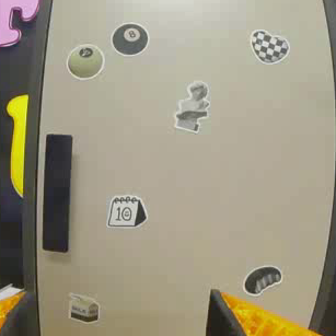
[request] How much distance separates the camera from the dark vertical handle at (57, 193)? I need it in inches. Just the number.
[reply] 14.5
[request] How far are the dark vertical handle at (57, 193) and the shoe cabinet at (190, 165) from each other? I need it in inches. Just the number.
[reply] 5.8
[request] Estimate how far from the lens the shoe cabinet at (190, 165) is. I need it in inches. Just the number.
[reply] 15.2
[request] Where along the depth axis is the surface at (101, 294), counting from the camera? I need it in inches. Just the number.
[reply] 15.5
[request] how far away is the surface at (70, 326) from the camera in this shot
I need it in inches. Just the number.
[reply] 15.6
[request] How far away from the viewer does the surface at (299, 296) sit? I need it in inches. Just the number.
[reply] 15.7
[request] Estimate the camera's range to the surface at (204, 20). I need it in inches. Just the number.
[reply] 15.0
